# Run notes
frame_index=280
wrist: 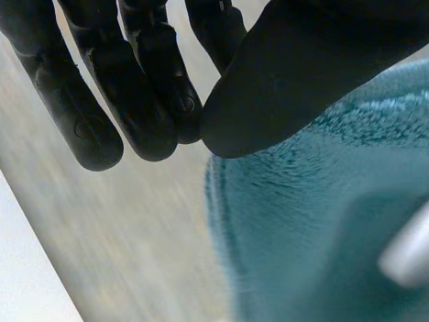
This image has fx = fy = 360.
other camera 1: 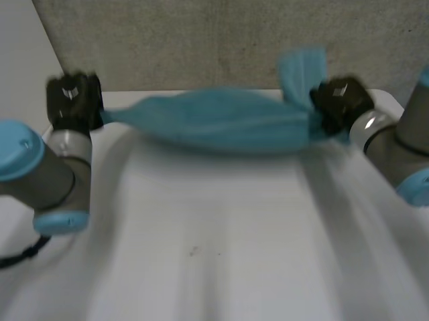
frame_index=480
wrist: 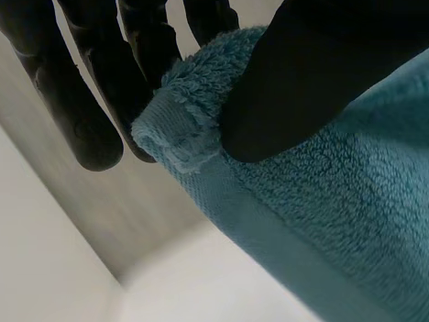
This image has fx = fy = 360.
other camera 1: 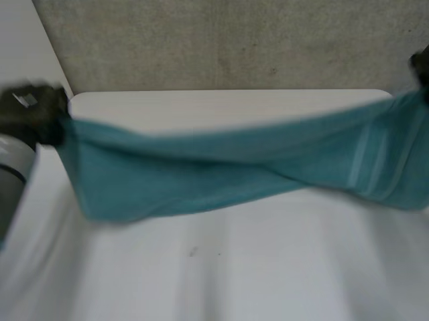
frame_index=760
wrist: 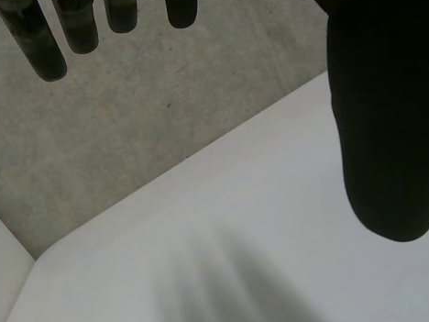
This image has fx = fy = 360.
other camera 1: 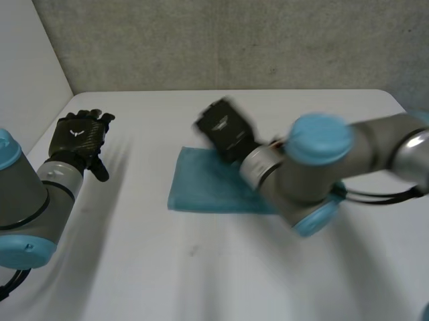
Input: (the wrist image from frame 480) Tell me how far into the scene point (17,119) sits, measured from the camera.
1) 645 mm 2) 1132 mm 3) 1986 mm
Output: 1)
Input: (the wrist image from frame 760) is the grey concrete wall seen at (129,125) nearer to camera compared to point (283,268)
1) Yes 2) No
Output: 2)
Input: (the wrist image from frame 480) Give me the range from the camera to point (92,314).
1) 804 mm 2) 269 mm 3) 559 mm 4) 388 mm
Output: 3)
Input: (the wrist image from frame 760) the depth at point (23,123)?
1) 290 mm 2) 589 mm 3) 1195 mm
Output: 2)
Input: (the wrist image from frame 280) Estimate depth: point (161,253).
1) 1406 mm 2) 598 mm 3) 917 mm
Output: 2)
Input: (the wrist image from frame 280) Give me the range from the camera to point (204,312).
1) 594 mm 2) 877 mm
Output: 1)
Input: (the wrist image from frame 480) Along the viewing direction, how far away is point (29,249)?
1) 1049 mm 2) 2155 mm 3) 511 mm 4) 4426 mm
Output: 3)
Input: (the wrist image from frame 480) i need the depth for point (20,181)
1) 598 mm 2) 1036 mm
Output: 1)
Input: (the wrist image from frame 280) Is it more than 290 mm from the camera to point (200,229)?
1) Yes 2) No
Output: 1)
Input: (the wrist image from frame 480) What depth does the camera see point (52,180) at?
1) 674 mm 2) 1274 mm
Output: 1)
